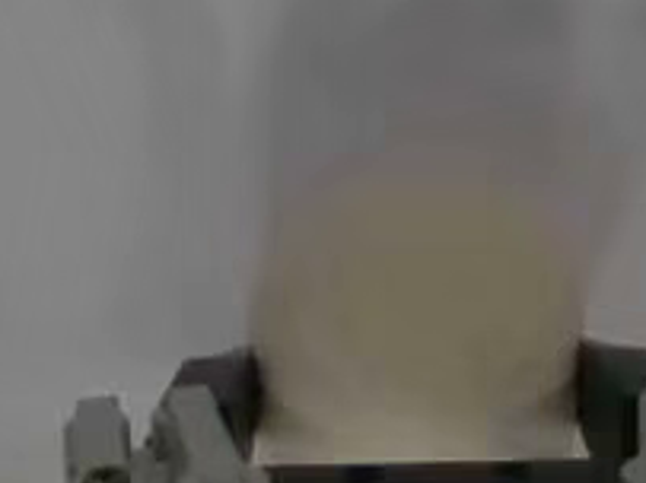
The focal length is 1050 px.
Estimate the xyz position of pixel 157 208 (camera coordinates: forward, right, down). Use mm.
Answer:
(239, -37, -8)

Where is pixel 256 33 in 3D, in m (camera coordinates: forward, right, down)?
(0.234, -0.015, -0.047)

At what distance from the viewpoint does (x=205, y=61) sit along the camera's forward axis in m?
0.235

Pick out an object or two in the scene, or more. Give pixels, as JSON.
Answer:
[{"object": "baozi", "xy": [418, 287]}]

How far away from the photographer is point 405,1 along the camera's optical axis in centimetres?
23.5

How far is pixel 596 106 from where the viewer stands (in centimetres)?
24.1

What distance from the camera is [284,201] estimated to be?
9.44 inches

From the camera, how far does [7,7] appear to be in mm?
229

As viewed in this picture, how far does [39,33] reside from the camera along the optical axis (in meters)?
0.231

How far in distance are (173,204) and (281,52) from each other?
0.138 ft

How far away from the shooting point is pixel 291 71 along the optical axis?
236mm

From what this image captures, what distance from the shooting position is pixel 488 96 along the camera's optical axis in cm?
23.9
